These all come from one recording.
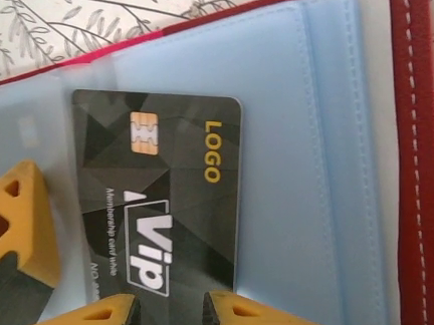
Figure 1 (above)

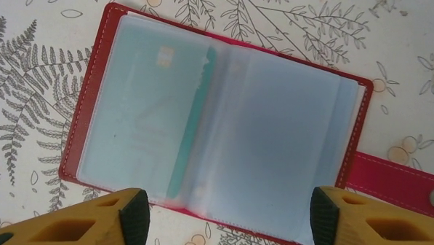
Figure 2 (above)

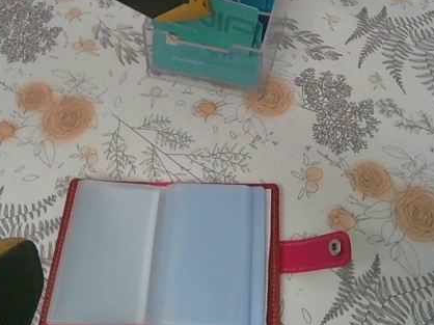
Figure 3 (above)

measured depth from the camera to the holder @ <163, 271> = 28cm
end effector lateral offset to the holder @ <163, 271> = left: 5cm
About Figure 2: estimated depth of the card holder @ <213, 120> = 16cm
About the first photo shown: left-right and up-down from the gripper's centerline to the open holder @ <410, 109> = right: 5cm, up: 5cm
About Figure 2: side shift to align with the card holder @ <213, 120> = left: 1cm
